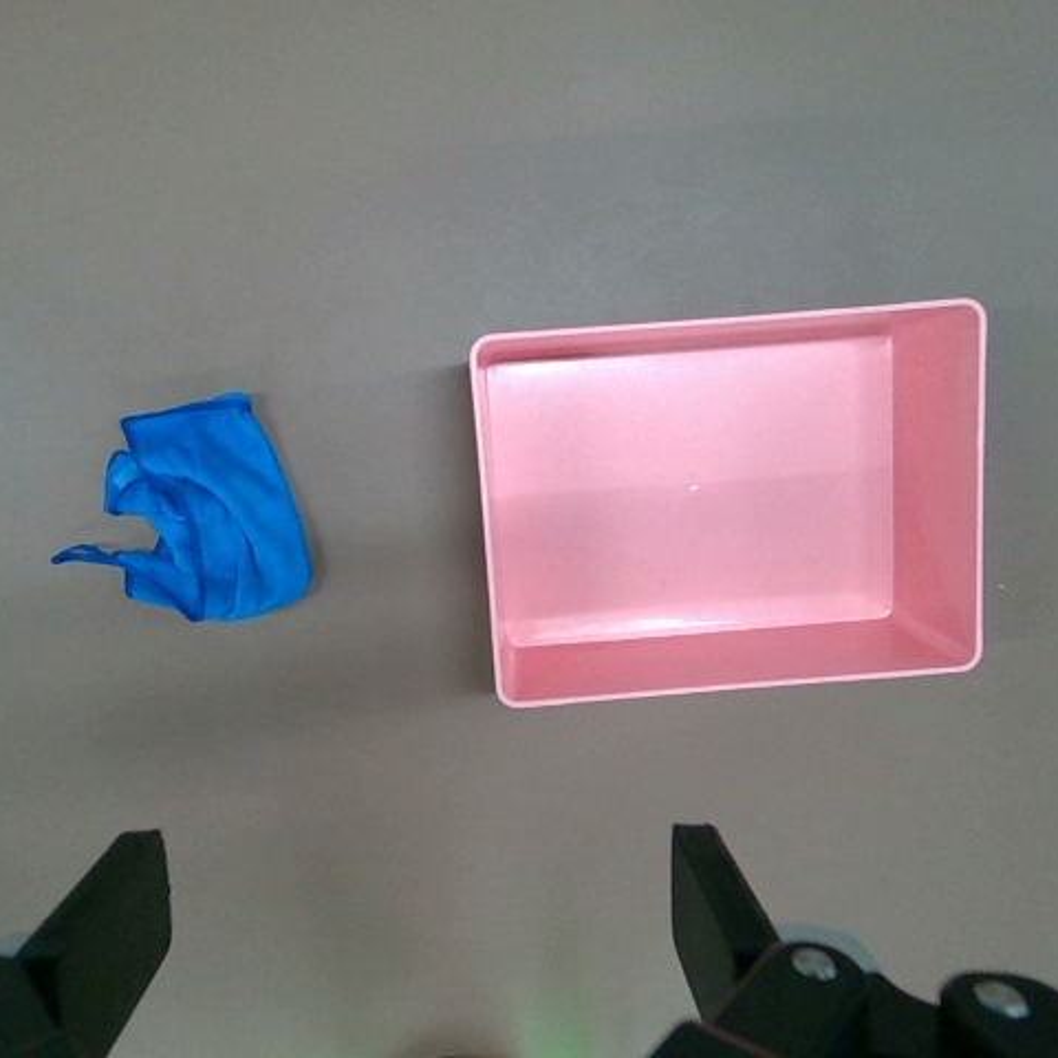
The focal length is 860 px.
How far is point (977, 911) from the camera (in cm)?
70.1
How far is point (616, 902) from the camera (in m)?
0.699
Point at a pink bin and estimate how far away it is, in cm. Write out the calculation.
Position in the image: (728, 501)
Endpoints: (485, 522), (981, 485)
Size in the image = √((981 - 485)² + (522 - 485)²) = 497 px
Real size ≈ 33.7 cm
Distance from the camera = focal length · real size / size in the image = 860 · 33.7 / 497 = 58.3 cm
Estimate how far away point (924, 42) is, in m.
0.596
